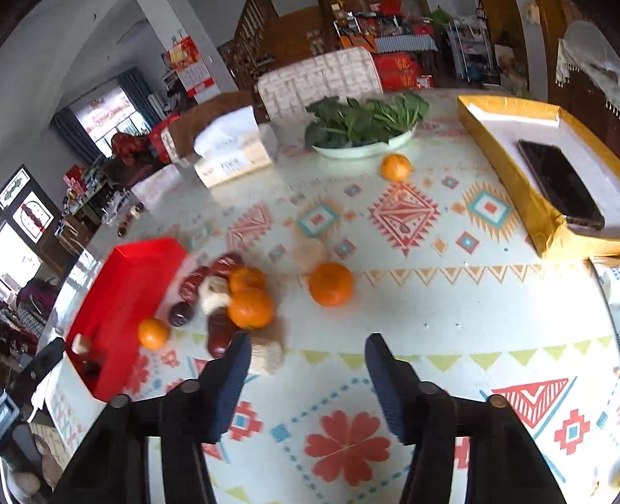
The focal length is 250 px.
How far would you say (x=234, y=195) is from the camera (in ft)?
1.283

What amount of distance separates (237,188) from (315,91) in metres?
0.578

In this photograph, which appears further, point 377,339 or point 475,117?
point 475,117

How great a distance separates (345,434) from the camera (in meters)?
0.130

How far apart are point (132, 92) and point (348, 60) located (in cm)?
705.2

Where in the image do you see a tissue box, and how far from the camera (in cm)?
[232,151], 39.4 cm

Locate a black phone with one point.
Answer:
(558, 184)

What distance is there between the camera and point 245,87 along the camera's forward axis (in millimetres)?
2756

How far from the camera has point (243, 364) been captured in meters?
0.097

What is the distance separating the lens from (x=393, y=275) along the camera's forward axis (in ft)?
0.646

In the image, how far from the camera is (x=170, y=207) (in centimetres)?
48.6

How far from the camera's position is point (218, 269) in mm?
234

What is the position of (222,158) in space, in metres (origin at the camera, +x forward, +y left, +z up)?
(0.400, 0.149, 0.164)

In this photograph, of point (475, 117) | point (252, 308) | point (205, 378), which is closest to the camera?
point (205, 378)

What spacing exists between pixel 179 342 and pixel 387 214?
252 mm

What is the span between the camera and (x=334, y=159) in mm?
355

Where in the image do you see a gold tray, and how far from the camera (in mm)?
(495, 160), 221 mm

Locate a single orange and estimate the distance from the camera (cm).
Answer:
(331, 284), 18.1 cm

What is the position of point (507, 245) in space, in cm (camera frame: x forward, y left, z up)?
(17.2, -17.2, 0.9)

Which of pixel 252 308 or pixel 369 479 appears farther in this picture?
pixel 252 308

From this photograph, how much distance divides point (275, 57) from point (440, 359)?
408.1cm
